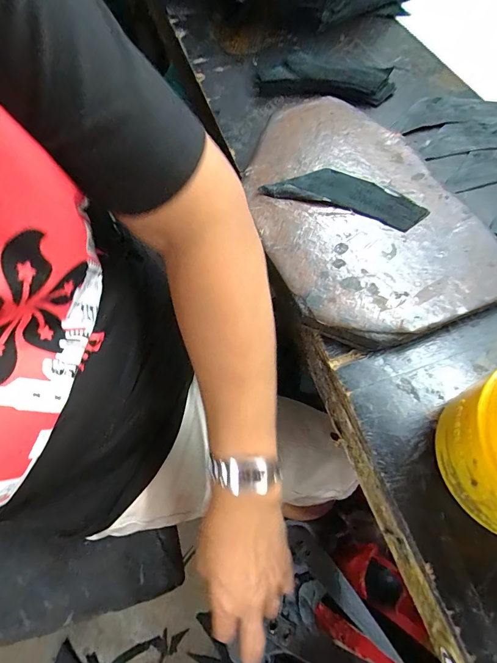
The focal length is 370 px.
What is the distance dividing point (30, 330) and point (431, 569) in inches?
10.60

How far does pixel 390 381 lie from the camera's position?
0.268 meters

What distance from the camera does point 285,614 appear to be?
1.776 ft

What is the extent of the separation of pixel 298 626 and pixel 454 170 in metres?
0.602

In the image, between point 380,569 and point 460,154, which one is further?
point 380,569

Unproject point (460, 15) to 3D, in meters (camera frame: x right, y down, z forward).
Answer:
(0.339, -0.506, 0.595)

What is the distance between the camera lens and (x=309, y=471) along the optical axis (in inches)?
17.70

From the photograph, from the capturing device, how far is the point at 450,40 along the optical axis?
0.661 m

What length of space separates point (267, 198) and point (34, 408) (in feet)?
0.800

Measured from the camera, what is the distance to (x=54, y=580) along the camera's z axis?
0.417 m

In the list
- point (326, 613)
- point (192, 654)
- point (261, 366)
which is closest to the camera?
point (261, 366)

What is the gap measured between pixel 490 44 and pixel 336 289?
30.35 inches

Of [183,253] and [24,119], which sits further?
[183,253]

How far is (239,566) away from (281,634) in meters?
0.351

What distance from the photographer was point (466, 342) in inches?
10.86

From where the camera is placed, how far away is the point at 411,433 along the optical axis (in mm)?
251

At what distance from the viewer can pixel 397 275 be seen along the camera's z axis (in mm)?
283

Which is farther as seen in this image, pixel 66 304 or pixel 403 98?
pixel 403 98

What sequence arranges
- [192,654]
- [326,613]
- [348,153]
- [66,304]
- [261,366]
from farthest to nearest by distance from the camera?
1. [192,654]
2. [326,613]
3. [348,153]
4. [261,366]
5. [66,304]

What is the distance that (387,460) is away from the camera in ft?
0.807

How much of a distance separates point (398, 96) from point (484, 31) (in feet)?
1.529

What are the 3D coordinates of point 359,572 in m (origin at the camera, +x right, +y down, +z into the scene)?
(0.140, 0.304, 0.468)

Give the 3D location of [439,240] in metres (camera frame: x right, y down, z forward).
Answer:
(0.150, -0.072, 0.291)
